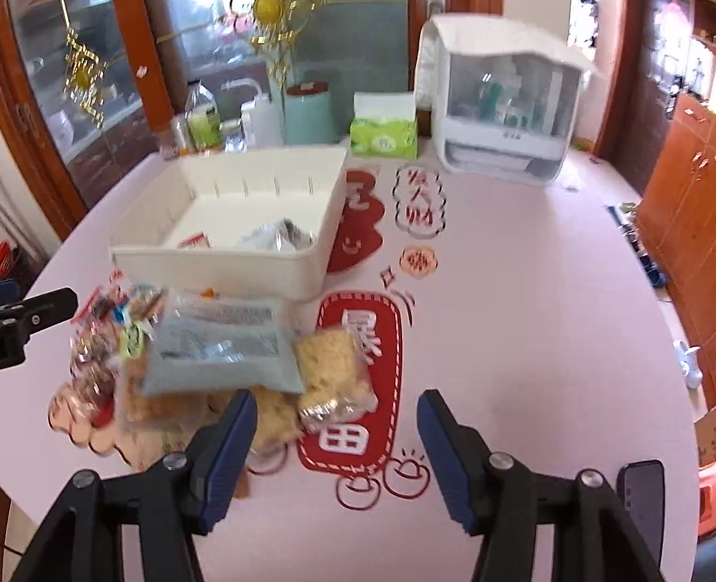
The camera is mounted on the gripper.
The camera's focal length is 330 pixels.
> What's the range from the camera to the bin @ 227,224?
Approx. 49.0 cm
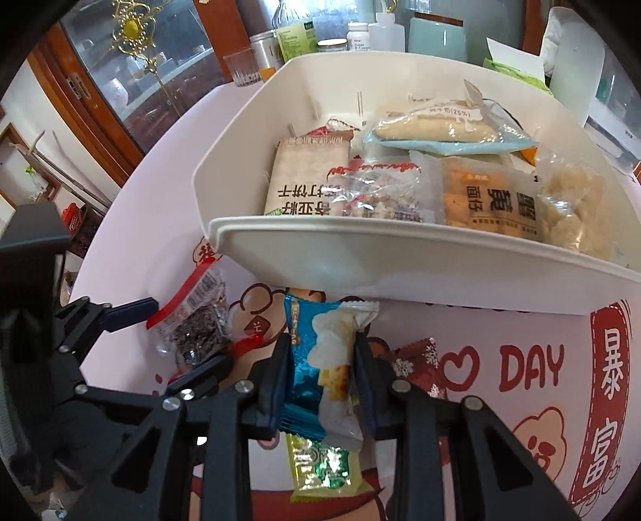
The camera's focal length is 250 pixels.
> What's the range from the camera to the blue-and-white snack packet @ 325,361?
Approx. 10.0 cm
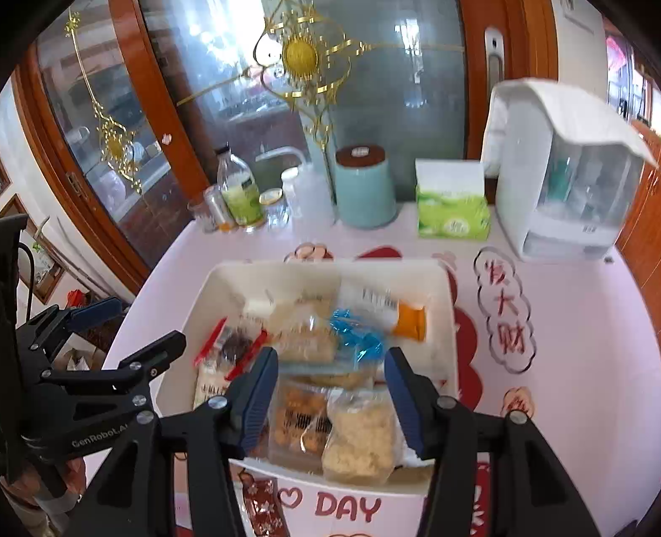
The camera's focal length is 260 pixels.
> What's the range from the camera to the crinkled blue foil snack @ 356,337?
Approx. 25.4 cm
